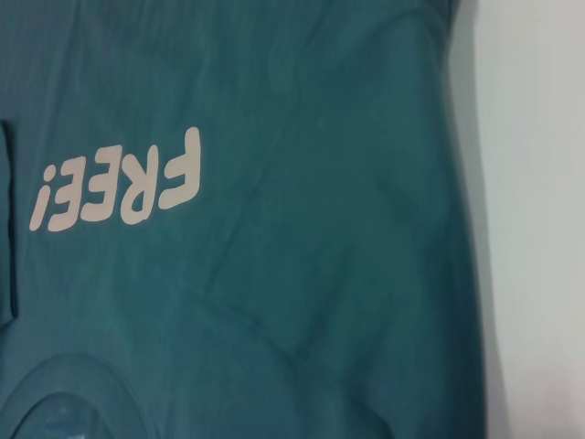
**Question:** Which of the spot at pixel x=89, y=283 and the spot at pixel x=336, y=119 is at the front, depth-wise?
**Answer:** Checking the spot at pixel x=89, y=283 against the spot at pixel x=336, y=119, the one with less depth is the spot at pixel x=336, y=119.

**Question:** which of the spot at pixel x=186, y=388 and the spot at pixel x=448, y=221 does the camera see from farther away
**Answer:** Of the two, the spot at pixel x=186, y=388 and the spot at pixel x=448, y=221, the farther is the spot at pixel x=186, y=388.

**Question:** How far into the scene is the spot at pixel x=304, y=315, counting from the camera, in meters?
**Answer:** The distance from the camera to the spot at pixel x=304, y=315 is 0.254 metres.

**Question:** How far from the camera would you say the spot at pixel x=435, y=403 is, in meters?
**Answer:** Seen from the camera, the spot at pixel x=435, y=403 lies at a depth of 0.209 metres.

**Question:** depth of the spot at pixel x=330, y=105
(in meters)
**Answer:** The z-distance from the camera to the spot at pixel x=330, y=105 is 0.278 metres.

